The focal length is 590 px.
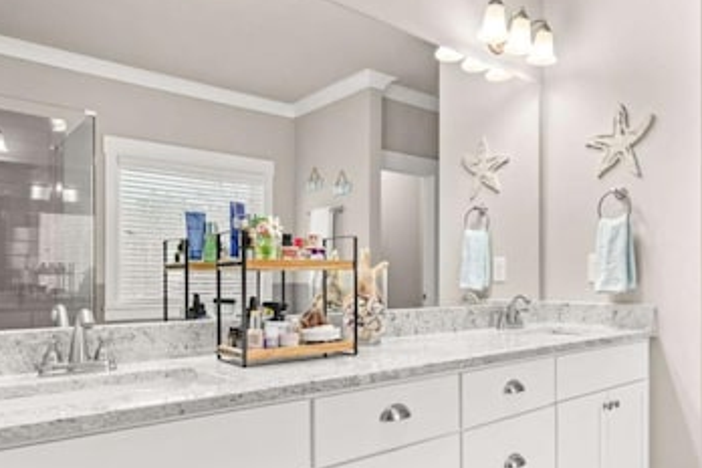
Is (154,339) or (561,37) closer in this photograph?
(154,339)

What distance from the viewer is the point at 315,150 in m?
1.95

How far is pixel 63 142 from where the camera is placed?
62.6 inches

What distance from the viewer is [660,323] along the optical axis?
7.13ft

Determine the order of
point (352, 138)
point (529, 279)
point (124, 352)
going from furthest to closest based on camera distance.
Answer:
point (529, 279) → point (352, 138) → point (124, 352)

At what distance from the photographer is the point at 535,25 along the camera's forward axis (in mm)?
2565

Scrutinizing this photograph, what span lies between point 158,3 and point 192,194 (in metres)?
0.52

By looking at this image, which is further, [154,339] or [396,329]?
[396,329]

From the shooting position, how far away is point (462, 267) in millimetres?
2444

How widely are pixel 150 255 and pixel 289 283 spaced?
41 cm

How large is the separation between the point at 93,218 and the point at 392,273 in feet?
3.25

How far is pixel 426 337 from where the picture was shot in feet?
7.09

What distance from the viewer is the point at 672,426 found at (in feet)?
6.88

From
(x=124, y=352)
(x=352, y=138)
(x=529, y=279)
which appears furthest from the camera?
(x=529, y=279)

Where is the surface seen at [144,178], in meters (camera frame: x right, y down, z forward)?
(-0.53, -0.13, 1.69)

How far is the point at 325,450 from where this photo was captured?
123 centimetres

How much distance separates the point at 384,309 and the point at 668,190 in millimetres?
1216

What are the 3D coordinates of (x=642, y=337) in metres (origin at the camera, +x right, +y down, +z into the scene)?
(1.13, 0.40, 2.11)

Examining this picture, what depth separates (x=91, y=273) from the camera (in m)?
1.58

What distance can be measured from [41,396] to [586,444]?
61.7 inches

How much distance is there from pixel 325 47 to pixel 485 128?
0.83m

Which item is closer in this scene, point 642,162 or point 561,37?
point 642,162

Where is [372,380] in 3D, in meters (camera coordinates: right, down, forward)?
(0.05, 0.33, 1.31)
